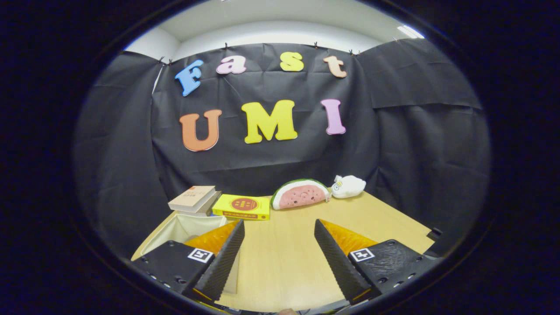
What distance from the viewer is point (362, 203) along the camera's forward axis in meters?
0.64

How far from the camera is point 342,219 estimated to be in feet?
1.72

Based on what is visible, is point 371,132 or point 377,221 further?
point 371,132

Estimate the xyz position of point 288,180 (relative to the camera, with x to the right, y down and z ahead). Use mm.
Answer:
(27, 162, 979)

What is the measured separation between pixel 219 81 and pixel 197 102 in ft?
0.82

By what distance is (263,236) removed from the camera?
17.92 inches

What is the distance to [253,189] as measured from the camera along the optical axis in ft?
3.13

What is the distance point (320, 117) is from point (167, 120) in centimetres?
121.9

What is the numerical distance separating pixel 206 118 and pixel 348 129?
41.96 inches

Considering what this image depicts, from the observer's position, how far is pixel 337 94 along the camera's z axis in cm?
92.4

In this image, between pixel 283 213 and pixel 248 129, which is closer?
pixel 283 213

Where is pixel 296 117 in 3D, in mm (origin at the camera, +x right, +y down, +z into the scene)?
(84, -338, 931)

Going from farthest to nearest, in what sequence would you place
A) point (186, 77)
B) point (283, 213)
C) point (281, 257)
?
1. point (186, 77)
2. point (283, 213)
3. point (281, 257)

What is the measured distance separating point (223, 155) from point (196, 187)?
0.31 m

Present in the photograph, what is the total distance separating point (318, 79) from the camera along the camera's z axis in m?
0.89

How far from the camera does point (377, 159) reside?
1.05 m

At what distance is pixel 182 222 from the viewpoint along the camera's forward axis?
1.059 feet
